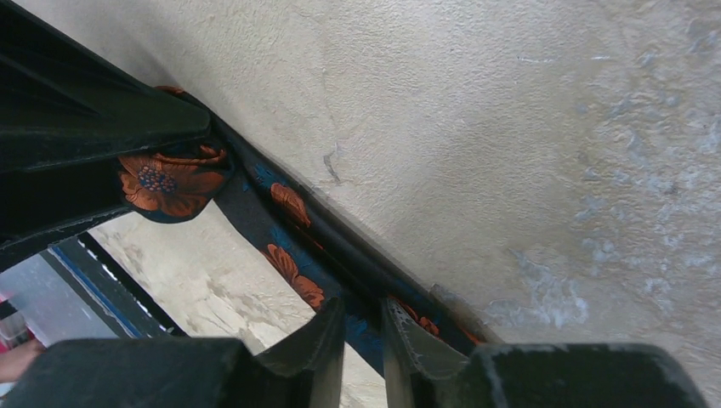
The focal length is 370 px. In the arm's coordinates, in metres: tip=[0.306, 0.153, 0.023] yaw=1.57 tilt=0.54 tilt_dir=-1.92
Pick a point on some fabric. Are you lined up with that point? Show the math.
Fabric: pixel (326, 261)
Going straight down, the gripper lands at: (374, 282)
Gap right in the image ≈ -0.022 m
Gap up in the image ≈ 0.003 m
Image right, in the arm's axes = (cos(yaw), sin(yaw)) = (cos(1.57), sin(1.57)) = (0.001, 1.000)
Image up, in the arm's axes = (-sin(yaw), cos(yaw)) = (-1.000, 0.001)
Move = gap right × image right + gap up × image up = -0.022 × (0.001, 1.000) + 0.003 × (-1.000, 0.001) = (-0.003, -0.022) m
Goal = tip + move = (0.306, 0.153) + (-0.003, -0.022) = (0.303, 0.131) m
Length of the move = √((-0.003)² + (-0.022)²) = 0.022 m
Lined up (within 0.02 m)? 0.022 ≥ 0.02, so no
